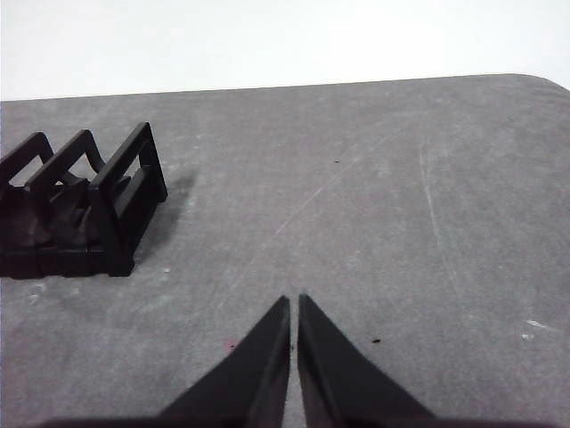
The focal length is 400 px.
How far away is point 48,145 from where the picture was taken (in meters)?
0.367

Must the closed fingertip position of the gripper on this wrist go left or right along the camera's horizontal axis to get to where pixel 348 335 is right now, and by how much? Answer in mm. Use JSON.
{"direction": "right", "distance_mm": 35}

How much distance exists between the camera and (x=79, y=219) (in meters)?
0.326

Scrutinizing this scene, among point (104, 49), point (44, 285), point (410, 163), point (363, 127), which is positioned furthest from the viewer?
point (104, 49)

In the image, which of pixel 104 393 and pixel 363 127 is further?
pixel 363 127

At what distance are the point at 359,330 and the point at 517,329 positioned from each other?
9.8 cm

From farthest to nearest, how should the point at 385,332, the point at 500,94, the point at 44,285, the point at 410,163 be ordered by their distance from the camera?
1. the point at 500,94
2. the point at 410,163
3. the point at 44,285
4. the point at 385,332

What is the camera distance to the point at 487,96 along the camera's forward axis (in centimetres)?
60.7

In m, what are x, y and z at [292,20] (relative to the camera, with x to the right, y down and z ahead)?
(0.001, -0.302, 0.635)

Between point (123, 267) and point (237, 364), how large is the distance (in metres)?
0.253

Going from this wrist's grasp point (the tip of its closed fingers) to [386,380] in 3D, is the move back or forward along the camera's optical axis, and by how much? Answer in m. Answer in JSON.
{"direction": "back", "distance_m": 0.046}

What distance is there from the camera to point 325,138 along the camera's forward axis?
1.654 ft

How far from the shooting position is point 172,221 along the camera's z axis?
1.204ft

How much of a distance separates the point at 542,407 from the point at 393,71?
1.910 feet

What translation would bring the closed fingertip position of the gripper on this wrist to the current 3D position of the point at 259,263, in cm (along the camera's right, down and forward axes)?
(-2.7, 1.0, 19.2)

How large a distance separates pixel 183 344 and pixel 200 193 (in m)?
0.185

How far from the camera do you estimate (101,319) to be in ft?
0.896

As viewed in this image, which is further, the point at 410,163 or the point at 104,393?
the point at 410,163

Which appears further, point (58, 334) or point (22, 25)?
point (22, 25)

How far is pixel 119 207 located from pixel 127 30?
1.455ft

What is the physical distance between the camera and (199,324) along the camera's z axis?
0.267 metres

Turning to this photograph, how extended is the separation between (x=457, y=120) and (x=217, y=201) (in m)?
0.342

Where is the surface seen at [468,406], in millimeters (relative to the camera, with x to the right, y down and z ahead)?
(93, 102, 213)

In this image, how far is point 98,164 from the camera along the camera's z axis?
36.9 cm

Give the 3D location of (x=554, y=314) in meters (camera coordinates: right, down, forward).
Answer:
(0.170, 0.066, 0.261)

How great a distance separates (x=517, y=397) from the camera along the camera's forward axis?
0.216 meters

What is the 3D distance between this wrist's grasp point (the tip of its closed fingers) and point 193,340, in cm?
15.6
